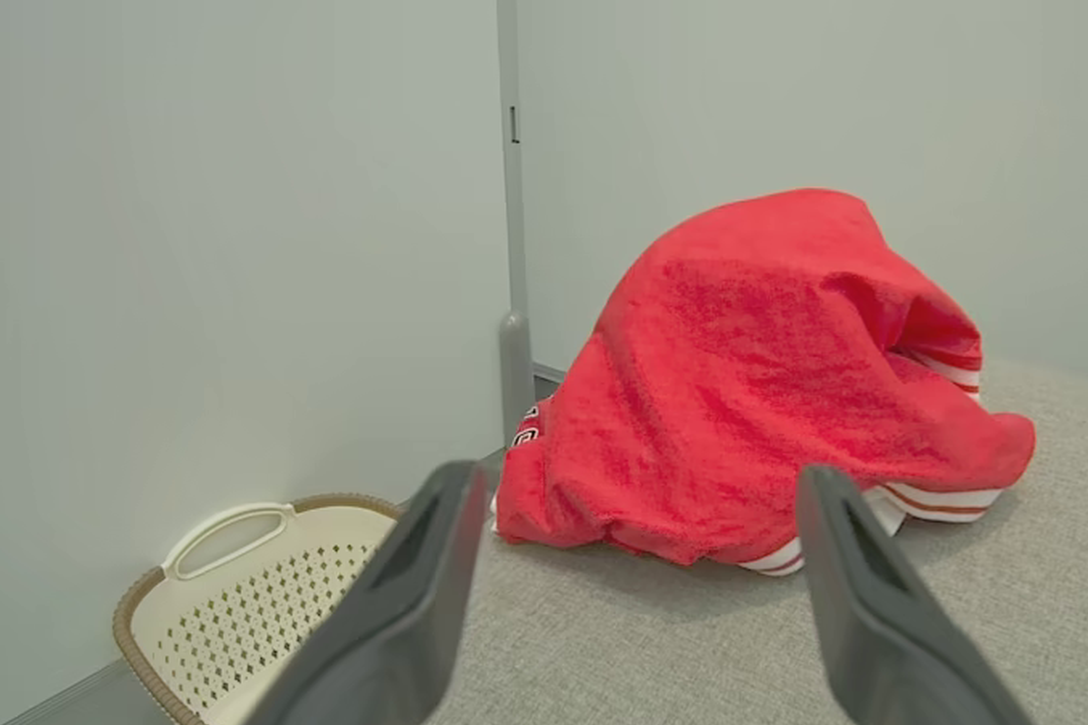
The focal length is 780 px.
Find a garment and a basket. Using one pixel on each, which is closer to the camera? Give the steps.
Garment: at (783, 349), depth ≈ 30.7 cm
Basket: at (219, 619), depth ≈ 68.7 cm
Depths: 30.7 < 68.7
Answer: garment
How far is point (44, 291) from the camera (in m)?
0.508
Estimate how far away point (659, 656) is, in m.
0.287
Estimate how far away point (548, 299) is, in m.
1.131
